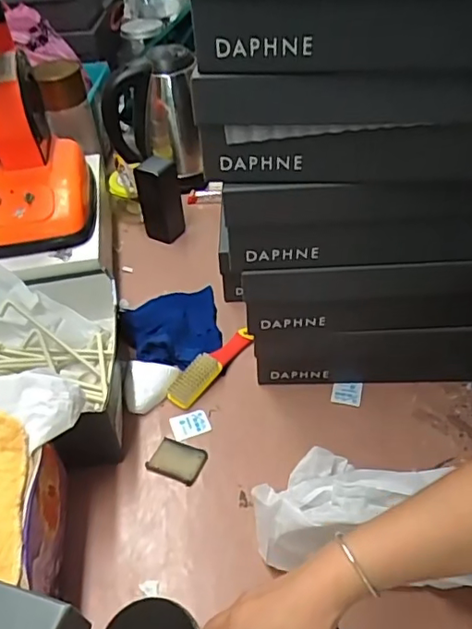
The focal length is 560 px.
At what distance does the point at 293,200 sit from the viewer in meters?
0.530

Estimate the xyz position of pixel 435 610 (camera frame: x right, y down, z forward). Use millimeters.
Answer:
(188, 279, 512)

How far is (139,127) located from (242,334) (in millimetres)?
468

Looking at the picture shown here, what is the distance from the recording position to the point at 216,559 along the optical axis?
0.555m

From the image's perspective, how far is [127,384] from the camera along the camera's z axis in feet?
2.307

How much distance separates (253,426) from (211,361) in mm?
101

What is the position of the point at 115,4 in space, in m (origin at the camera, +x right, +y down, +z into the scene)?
(-0.261, -0.666, 1.266)

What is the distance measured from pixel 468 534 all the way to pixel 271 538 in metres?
0.196

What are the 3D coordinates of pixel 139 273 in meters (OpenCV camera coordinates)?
(-0.155, -0.063, 0.895)

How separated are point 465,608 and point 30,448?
1.421 feet

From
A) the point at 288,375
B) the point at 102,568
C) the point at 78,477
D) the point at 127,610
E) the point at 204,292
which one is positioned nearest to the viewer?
the point at 127,610

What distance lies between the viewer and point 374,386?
0.714 metres

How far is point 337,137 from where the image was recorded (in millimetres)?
488

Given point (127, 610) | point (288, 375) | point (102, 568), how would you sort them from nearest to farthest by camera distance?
point (127, 610), point (102, 568), point (288, 375)

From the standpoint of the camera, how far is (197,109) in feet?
1.551

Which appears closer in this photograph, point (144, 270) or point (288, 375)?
point (288, 375)

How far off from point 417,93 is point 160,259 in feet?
1.781

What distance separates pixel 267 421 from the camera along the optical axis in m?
0.685

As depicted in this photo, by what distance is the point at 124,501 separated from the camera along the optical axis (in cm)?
60.9

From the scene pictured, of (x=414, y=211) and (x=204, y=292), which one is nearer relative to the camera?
(x=414, y=211)

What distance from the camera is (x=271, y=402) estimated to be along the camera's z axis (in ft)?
2.315

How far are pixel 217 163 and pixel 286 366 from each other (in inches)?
11.07
